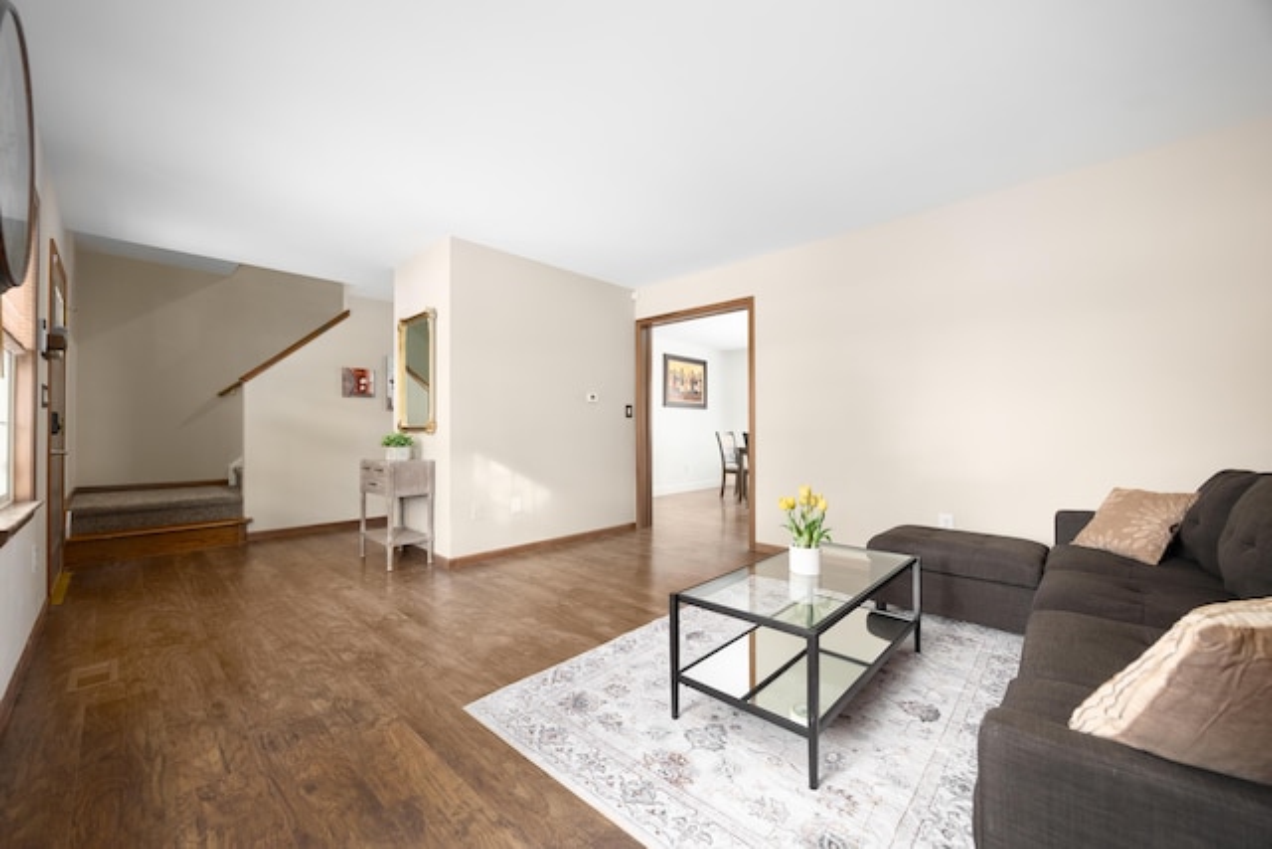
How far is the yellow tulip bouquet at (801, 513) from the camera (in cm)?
207.2
